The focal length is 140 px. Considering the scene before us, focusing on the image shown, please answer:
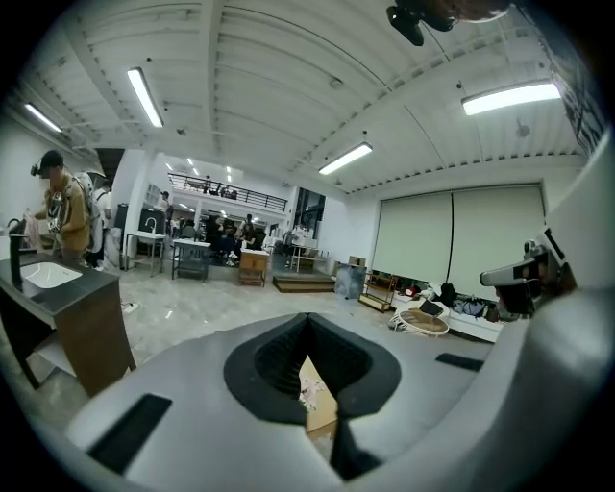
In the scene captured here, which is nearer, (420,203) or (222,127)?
(222,127)

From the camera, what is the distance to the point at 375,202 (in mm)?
3480

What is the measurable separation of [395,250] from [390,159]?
197.7 cm

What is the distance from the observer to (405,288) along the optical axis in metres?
2.69

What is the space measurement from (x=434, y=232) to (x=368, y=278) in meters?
1.84

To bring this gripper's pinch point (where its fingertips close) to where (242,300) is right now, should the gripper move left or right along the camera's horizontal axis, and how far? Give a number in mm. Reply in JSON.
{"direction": "left", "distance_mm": 1068}

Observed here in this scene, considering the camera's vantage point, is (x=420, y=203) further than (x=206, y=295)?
Yes

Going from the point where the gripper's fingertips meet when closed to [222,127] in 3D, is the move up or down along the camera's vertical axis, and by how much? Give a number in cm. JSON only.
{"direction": "up", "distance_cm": 211.3}

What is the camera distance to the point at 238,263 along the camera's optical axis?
3246mm

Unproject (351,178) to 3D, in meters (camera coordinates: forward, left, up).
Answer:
(3.360, -1.136, 1.643)

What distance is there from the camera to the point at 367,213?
12.037 feet

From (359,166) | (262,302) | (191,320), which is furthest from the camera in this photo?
(359,166)

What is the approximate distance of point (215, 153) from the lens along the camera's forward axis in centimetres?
258.3

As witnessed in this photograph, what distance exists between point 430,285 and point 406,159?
2356 mm

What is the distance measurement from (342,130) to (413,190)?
2.02 m

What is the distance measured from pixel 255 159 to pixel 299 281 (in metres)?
3.15

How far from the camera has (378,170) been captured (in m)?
2.73

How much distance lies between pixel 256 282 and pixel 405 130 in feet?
12.95

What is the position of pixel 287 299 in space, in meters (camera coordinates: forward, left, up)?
(2.679, 0.347, -1.074)

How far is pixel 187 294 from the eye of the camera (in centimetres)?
186.9

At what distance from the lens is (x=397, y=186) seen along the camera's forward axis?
9.544 feet

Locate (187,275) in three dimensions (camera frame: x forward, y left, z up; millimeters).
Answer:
(2582, 2535, -681)

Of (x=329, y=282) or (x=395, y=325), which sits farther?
(x=329, y=282)

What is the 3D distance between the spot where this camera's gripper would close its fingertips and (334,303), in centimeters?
304.8

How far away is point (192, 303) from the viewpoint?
1684 millimetres

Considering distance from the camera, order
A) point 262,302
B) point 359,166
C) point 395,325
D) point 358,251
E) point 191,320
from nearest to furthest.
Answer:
point 191,320 → point 395,325 → point 262,302 → point 359,166 → point 358,251

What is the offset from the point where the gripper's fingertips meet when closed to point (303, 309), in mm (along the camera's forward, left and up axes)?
(2217, 52, -1069)
